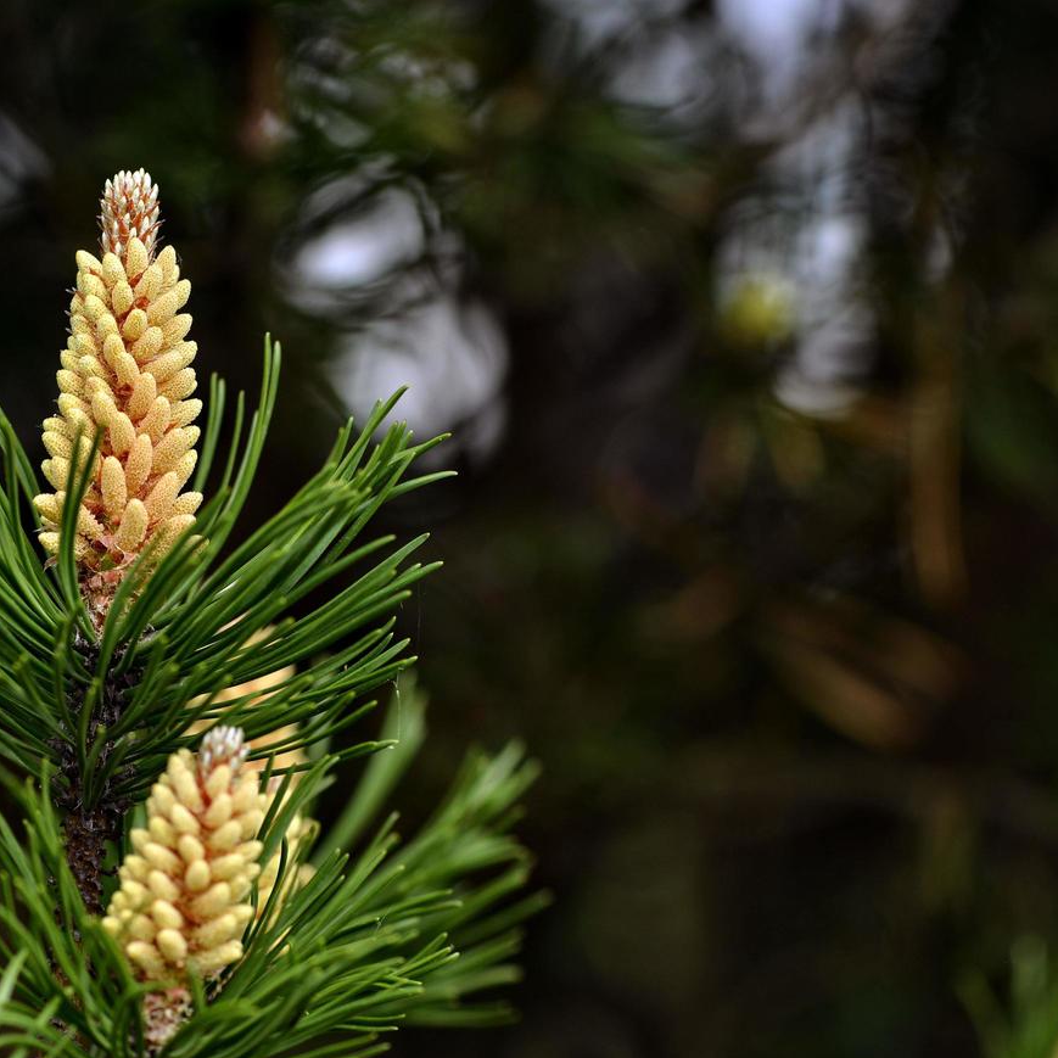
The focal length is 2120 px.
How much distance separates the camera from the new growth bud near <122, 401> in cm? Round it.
about 22 centimeters

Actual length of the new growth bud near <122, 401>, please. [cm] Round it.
about 5 centimeters

